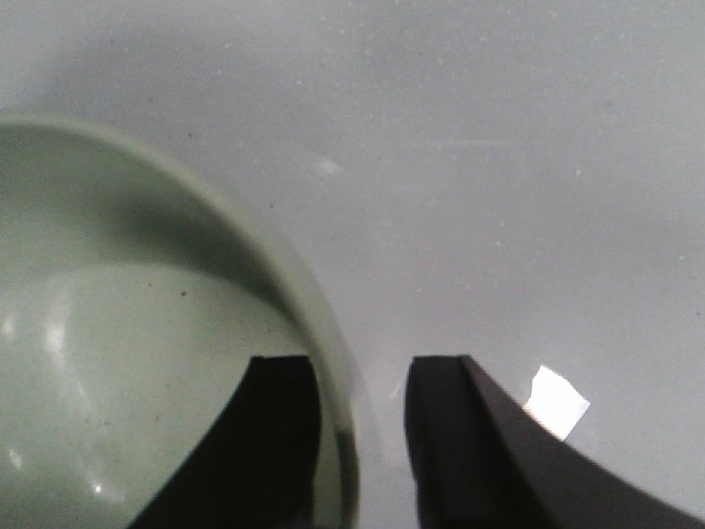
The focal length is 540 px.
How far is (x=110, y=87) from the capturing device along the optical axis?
0.541ft

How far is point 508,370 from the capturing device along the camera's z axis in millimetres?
154

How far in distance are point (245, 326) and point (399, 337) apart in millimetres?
45

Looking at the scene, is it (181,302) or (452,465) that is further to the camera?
(181,302)

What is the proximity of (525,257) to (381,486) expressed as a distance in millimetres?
82

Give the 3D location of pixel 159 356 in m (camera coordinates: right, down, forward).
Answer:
(-0.058, 0.032, 0.166)

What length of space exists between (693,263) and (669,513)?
9.5 cm

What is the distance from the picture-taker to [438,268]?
153 millimetres

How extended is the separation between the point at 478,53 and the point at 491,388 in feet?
0.297

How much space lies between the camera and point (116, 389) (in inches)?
6.53

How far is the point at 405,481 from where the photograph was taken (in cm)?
16.5

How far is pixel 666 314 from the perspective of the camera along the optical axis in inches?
5.65

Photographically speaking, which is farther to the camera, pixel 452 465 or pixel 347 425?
pixel 347 425

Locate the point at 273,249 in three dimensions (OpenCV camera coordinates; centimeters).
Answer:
(-2.2, -0.1, 15.8)

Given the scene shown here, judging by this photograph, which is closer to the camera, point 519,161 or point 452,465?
point 452,465

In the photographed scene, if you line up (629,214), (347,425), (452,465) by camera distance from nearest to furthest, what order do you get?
1. (452,465)
2. (629,214)
3. (347,425)

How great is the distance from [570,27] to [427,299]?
8.0 cm

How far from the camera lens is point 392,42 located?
0.147m

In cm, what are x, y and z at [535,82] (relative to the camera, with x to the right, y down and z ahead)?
(4.8, -4.4, 14.2)

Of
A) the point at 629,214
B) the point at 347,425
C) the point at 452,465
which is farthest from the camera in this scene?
the point at 347,425

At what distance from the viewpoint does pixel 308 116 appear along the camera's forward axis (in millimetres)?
154

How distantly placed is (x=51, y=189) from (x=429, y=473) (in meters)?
0.125

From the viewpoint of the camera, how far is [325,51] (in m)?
0.151
